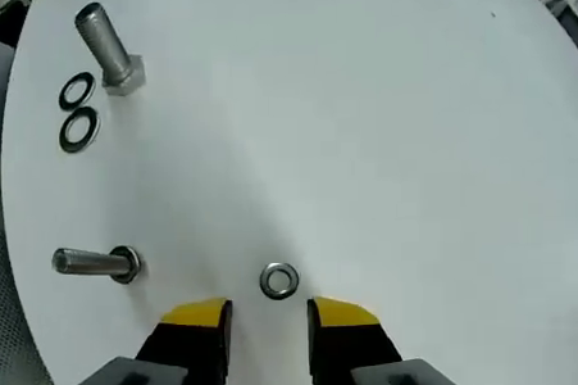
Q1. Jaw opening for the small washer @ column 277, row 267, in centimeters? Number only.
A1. 2.1

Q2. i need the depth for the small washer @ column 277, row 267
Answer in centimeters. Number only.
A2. 13.6

